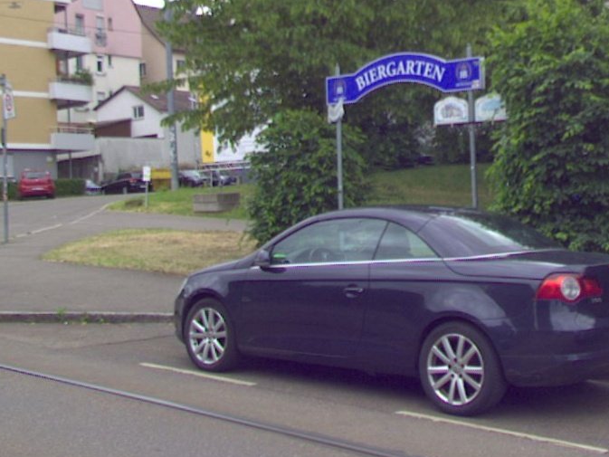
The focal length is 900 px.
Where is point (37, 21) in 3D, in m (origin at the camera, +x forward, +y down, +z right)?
(51.29, -11.28, -14.83)

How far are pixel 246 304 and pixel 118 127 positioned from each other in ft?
205

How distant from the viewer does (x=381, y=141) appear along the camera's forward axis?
665 inches

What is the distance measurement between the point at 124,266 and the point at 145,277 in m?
1.75

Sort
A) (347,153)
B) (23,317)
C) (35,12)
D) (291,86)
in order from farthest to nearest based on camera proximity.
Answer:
(35,12) → (291,86) → (347,153) → (23,317)

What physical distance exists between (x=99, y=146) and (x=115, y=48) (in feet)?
53.1

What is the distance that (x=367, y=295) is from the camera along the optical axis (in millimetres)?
6672

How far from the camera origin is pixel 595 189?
378 inches

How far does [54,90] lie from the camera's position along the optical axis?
5143cm

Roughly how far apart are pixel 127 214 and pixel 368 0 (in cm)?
1996

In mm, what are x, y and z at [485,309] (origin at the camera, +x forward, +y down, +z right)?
(5928, 514, 1204)

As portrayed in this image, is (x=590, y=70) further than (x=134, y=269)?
No

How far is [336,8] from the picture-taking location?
14.2m

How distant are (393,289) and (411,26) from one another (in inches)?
381

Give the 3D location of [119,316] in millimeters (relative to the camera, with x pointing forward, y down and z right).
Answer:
(11314, 1032, -2223)

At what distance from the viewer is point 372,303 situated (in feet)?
21.3

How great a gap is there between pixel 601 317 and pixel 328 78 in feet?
30.3

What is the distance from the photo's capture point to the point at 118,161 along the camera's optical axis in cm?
6406

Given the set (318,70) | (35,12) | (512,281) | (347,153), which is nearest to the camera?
(512,281)

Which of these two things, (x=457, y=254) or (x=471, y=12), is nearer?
(x=457, y=254)

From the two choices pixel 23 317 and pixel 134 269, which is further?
pixel 134 269

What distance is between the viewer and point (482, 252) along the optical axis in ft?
20.2

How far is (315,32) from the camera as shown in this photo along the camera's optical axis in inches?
525
